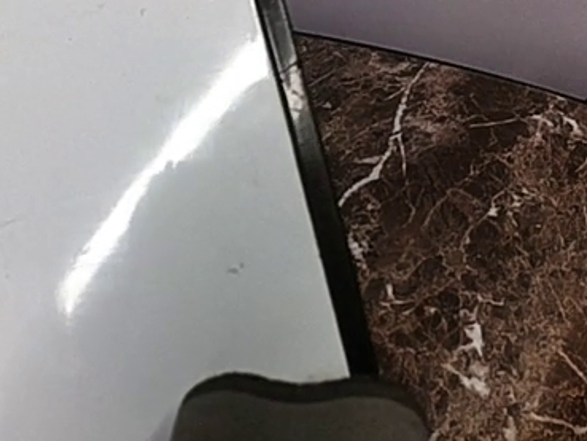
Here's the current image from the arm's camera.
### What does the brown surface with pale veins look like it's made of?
Marble or a marble-like material

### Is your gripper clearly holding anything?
No, nothing can be seen held

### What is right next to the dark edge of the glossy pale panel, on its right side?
A brown, marble-patterned surface

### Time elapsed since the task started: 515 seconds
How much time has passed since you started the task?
515 seconds have passed since I started the task.

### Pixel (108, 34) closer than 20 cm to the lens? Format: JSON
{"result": true}

